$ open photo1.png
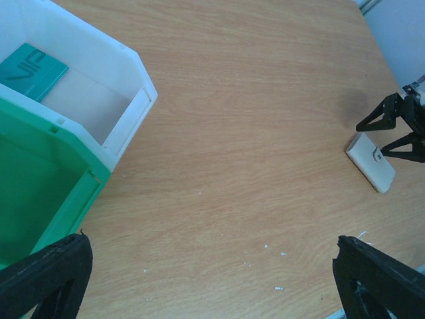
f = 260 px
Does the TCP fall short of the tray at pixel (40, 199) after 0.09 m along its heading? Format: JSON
{"value": true}
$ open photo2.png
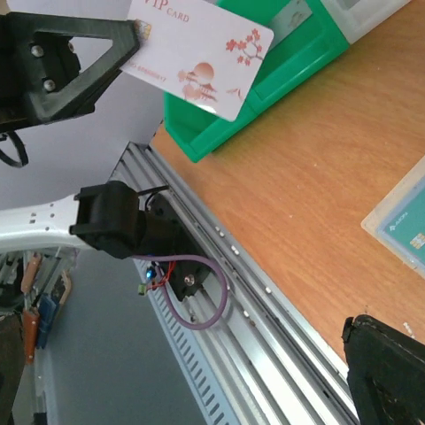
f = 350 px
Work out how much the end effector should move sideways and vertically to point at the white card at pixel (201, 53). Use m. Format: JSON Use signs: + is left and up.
{"left_m": -0.010, "up_m": 0.066}
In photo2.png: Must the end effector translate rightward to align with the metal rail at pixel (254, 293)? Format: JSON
{"value": true}
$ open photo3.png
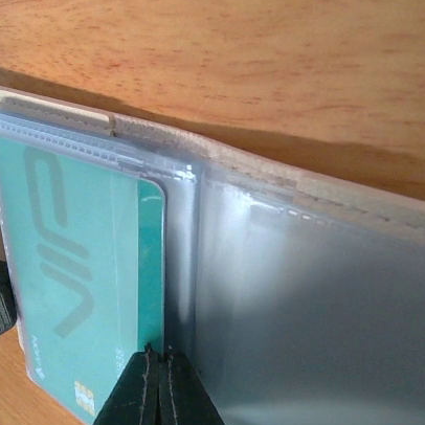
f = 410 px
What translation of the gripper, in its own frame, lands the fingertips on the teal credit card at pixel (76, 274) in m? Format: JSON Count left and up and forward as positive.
{"left_m": 0.020, "up_m": 0.018, "forward_m": 0.014}
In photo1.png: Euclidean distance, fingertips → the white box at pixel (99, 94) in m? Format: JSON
{"value_m": 0.302}
